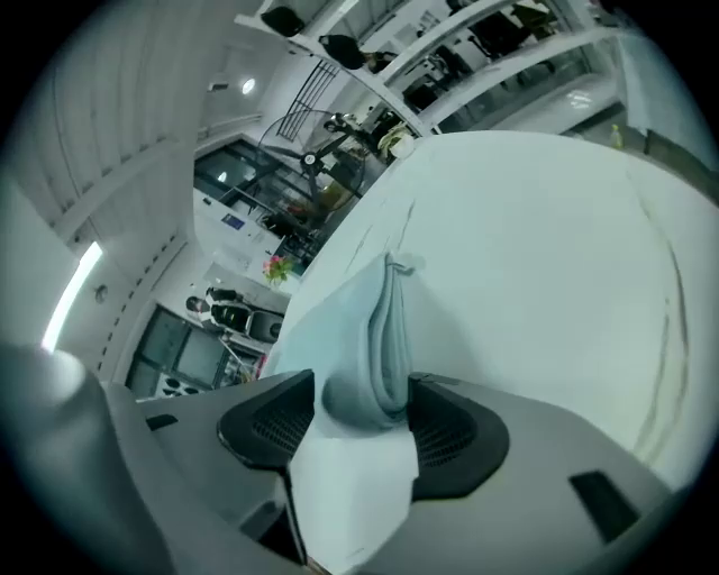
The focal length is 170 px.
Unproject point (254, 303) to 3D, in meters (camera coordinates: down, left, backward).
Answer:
(0.203, 1.682, -2.434)

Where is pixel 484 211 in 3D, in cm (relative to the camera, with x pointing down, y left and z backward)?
(-6.7, -10.4, -11.6)

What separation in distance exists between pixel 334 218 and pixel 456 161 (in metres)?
4.047

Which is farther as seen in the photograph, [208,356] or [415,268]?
[208,356]

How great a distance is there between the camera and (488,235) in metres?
0.107

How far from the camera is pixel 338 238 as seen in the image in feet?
1.543

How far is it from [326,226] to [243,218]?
6.500 feet

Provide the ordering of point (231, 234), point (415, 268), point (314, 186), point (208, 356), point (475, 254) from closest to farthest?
point (475, 254), point (415, 268), point (314, 186), point (208, 356), point (231, 234)

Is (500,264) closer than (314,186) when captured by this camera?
Yes

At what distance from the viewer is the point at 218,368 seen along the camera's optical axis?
2.212 meters

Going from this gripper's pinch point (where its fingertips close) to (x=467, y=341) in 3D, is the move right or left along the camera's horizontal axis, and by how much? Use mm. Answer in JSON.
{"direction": "right", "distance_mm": 71}

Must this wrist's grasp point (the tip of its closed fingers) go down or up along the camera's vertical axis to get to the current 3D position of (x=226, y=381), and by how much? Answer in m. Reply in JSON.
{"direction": "down", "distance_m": 1.463}

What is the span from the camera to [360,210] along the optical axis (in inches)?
16.98

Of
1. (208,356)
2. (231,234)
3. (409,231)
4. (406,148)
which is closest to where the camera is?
(409,231)

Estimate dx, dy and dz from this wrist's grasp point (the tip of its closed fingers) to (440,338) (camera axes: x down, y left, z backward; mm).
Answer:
(-21, -61, 1)

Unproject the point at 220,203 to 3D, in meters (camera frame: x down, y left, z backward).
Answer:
(-1.950, 3.125, -2.912)

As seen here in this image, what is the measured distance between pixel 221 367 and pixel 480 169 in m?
3.553

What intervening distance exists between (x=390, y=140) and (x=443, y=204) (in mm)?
296

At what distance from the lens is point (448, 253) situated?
0.132m

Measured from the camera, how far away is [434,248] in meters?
0.149

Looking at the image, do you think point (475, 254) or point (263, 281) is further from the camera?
point (263, 281)

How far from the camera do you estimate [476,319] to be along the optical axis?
0.299ft

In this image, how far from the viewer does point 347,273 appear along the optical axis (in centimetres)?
29.1

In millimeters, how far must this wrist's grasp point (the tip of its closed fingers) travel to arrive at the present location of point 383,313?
55

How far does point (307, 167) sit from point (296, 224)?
3.043 m

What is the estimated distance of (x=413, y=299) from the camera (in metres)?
0.143

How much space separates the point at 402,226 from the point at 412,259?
0.236 ft
